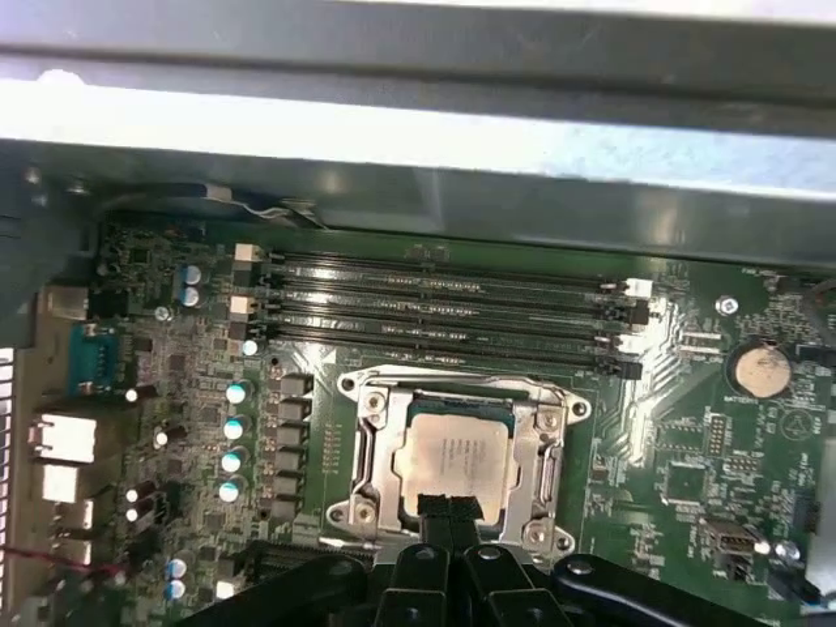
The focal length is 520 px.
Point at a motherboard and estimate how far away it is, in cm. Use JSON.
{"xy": [628, 405], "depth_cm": 20.8}
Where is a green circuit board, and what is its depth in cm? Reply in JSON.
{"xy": [677, 450], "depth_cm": 20.8}
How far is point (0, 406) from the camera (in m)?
0.185
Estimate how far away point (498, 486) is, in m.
0.206
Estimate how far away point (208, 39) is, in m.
0.061
